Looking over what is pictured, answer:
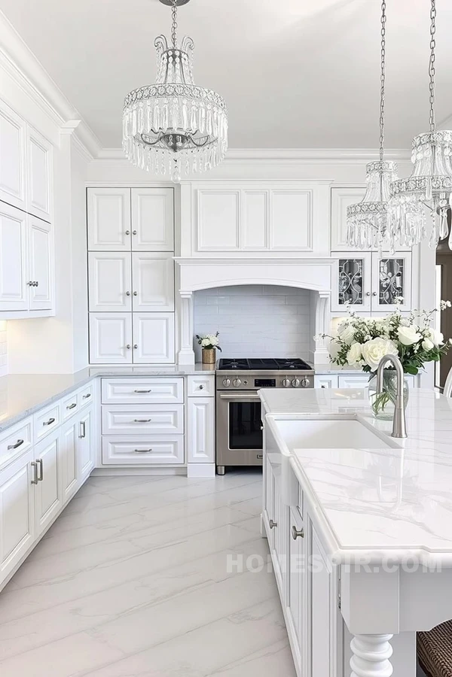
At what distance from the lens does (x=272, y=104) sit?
350cm

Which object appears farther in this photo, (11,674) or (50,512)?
(50,512)

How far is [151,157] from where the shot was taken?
2.08 m

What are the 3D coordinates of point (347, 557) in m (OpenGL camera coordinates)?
(0.23, -0.41, -0.95)

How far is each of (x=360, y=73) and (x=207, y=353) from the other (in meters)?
2.52

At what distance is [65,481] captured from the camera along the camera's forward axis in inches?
131

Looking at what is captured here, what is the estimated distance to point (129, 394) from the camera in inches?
168

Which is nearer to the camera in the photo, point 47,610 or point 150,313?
point 47,610

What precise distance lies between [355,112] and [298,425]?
8.10ft

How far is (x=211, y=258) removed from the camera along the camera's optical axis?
4332 mm

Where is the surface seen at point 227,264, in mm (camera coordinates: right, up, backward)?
(10, 642, -4398)

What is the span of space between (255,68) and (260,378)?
7.51ft

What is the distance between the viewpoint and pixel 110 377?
424 cm

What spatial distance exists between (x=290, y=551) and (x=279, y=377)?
236 cm

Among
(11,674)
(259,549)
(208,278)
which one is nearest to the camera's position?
(11,674)

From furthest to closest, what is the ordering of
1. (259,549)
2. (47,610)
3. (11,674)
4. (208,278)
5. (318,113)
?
(208,278) → (318,113) → (259,549) → (47,610) → (11,674)

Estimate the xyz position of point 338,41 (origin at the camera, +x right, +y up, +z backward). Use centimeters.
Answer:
(60, 157, -269)

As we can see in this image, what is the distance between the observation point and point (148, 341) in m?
4.61

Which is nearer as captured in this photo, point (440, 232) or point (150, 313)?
point (440, 232)

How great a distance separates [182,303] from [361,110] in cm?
210

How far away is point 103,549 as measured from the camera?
295 centimetres

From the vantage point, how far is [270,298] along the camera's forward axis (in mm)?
4898

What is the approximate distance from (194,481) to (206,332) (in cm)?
144
